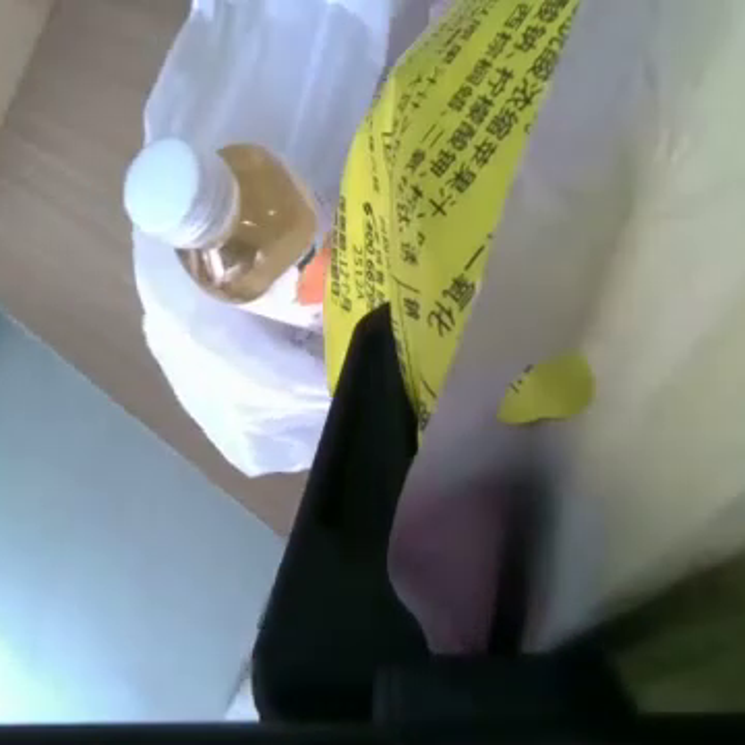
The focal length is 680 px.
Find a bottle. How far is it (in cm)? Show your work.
Pixel: (218, 203)
Endpoints: (125, 189), (317, 246)
Apparent size = sqrt((317 - 125)**2 + (246 - 189)**2) = 200 px
Real size ~ 8.4 cm
Distance from the camera = focal length * real size / apparent size = 680 * 8.4 / 200 = 28.6 cm
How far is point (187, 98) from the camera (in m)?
0.416
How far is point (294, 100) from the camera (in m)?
0.413
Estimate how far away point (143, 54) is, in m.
0.521
